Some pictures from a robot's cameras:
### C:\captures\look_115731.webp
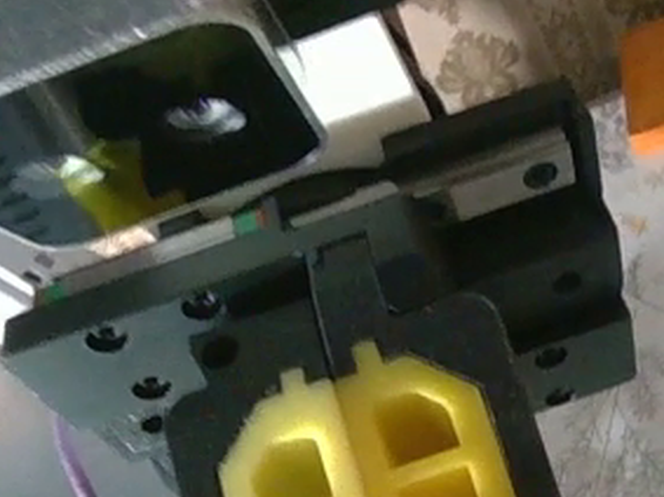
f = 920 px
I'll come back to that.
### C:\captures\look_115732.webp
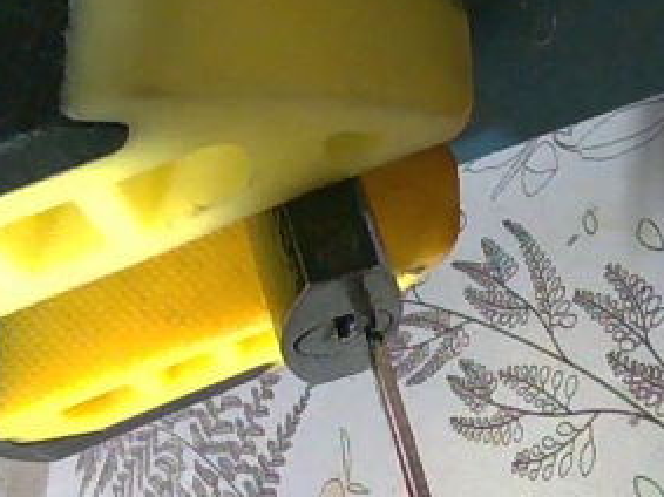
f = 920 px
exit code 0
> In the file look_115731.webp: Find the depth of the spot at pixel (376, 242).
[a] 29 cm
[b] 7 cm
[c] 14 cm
c
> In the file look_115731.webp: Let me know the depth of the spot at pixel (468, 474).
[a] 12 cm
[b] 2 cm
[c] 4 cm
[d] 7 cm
a
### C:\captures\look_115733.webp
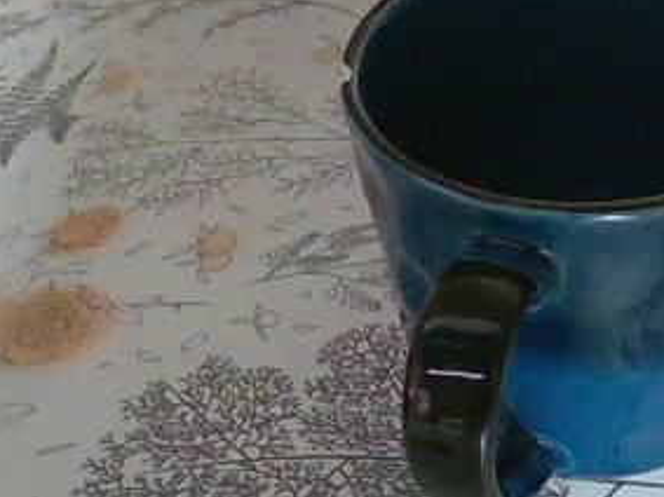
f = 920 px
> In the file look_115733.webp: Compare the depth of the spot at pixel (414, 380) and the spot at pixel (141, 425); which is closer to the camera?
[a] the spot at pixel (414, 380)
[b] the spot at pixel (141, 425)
a
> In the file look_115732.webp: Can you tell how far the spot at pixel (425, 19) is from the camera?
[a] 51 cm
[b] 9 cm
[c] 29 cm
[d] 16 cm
b
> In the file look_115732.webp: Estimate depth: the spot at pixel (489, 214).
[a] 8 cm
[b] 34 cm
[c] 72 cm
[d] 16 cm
d
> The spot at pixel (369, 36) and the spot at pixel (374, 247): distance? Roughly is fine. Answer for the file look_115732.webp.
2 cm.
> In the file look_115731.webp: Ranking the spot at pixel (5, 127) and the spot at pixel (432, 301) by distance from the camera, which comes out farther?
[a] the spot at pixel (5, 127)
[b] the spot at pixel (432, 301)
b
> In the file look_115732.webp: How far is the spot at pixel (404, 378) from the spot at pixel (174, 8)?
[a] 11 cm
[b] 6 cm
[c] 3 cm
a
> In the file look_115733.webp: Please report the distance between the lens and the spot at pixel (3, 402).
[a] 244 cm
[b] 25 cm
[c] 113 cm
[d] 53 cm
b
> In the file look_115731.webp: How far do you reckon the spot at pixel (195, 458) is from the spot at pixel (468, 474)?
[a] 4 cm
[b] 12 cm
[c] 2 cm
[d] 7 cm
a
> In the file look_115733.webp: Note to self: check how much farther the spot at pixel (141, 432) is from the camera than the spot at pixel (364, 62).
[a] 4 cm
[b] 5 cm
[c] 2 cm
b
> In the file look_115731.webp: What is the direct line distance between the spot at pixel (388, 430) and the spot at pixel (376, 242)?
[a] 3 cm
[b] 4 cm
a
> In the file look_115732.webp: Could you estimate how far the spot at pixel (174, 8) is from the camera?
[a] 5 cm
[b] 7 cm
b
